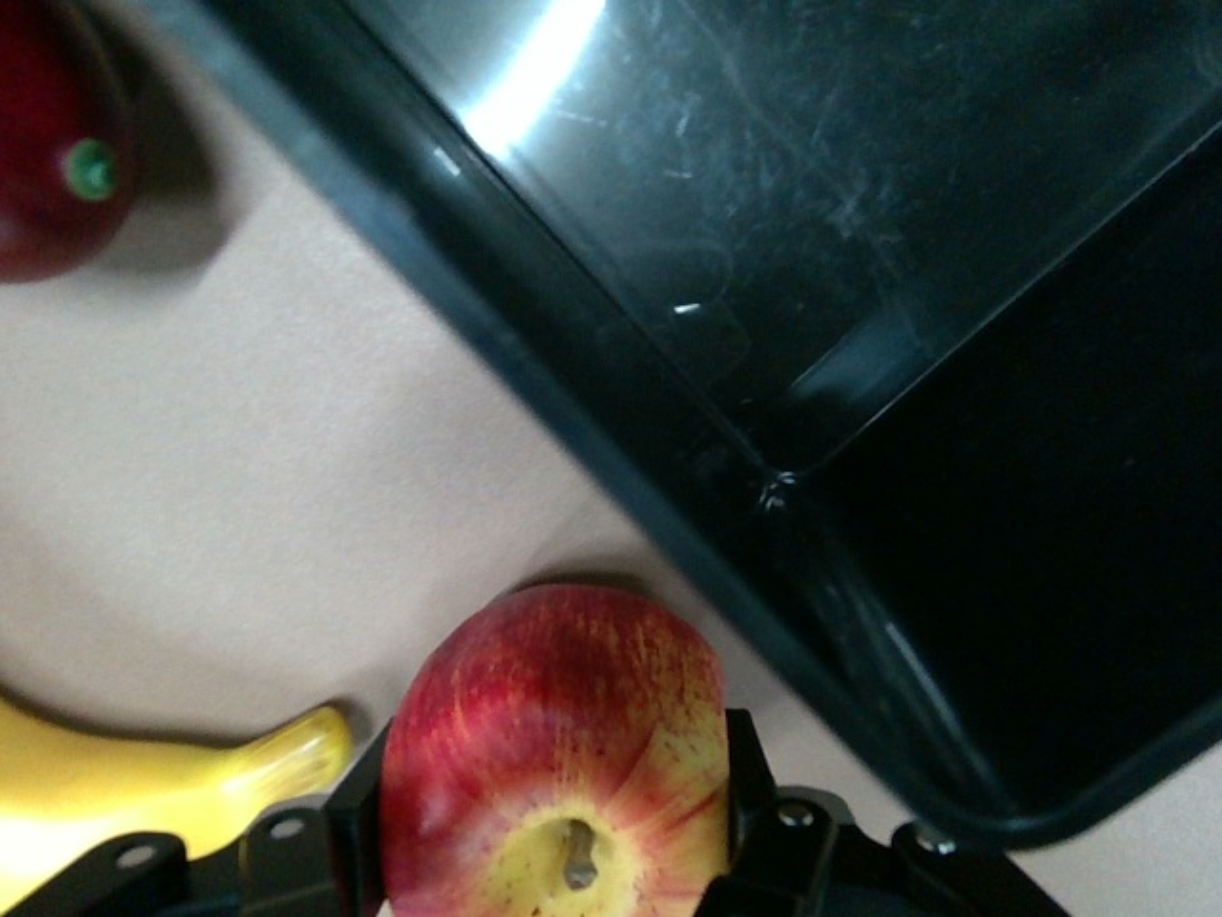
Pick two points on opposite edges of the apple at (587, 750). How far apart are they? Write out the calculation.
Real span ≈ 5.8 cm
Edge pixels: (386, 750), (726, 750)
Span in pixels = 726 − 386 = 340 px
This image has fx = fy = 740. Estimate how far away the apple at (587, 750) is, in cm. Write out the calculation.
Distance from the camera = focal length × real span ÷ span in pixels = 740 × 5.8 ÷ 340 = 12.6 cm
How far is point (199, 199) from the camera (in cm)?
14.9
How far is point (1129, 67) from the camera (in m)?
0.14
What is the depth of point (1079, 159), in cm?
14.7
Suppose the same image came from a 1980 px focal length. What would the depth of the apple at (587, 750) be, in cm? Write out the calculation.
Distance from the camera = focal length × real span ÷ span in pixels = 1980 × 5.8 ÷ 340 = 33.8 cm
